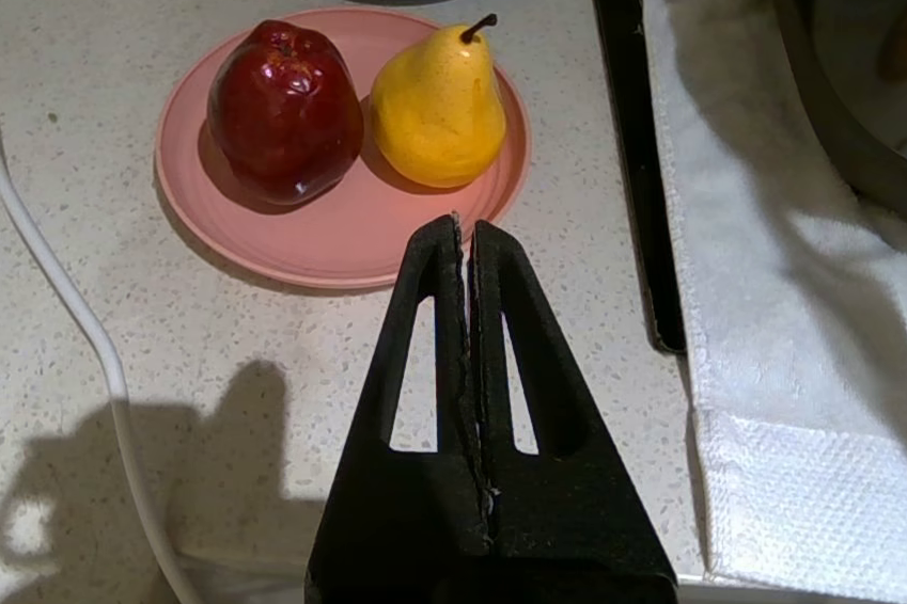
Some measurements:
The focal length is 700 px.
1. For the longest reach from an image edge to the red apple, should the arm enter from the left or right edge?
right
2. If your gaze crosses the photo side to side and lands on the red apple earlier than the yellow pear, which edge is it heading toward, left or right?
right
